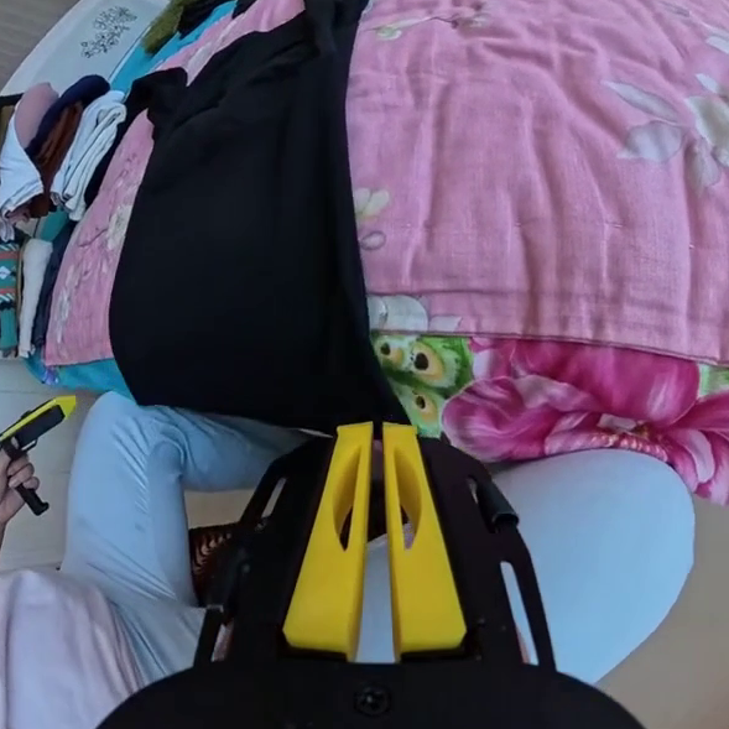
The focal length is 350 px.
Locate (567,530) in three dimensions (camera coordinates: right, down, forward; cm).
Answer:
(12.6, 9.7, 17.4)

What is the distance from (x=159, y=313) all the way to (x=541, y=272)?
46.2 cm

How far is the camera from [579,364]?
0.681 feet

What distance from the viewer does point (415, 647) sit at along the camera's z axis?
49mm

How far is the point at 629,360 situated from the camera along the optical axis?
0.188 metres

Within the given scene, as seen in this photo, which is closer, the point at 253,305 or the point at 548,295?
the point at 548,295

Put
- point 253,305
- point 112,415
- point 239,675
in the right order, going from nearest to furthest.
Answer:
point 239,675, point 253,305, point 112,415

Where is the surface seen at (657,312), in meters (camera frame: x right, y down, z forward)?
(0.183, -0.041, 0.172)

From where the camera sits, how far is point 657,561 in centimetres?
15.5

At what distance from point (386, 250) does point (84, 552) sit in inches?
23.52

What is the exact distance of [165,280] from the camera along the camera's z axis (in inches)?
16.90

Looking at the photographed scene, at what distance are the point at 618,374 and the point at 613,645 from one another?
0.601 ft

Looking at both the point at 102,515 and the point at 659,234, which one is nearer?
the point at 659,234

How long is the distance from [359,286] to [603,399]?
0.200m

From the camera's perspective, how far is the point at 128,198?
1.927 ft

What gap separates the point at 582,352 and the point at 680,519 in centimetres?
14.7

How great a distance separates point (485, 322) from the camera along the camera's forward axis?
0.802ft

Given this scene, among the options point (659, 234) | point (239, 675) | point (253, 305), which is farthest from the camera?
point (253, 305)

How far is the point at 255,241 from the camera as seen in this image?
0.341 metres

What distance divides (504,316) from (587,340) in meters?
0.061

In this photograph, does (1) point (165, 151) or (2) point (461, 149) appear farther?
(1) point (165, 151)

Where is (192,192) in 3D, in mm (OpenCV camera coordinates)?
(-230, -240, 416)

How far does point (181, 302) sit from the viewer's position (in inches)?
16.23
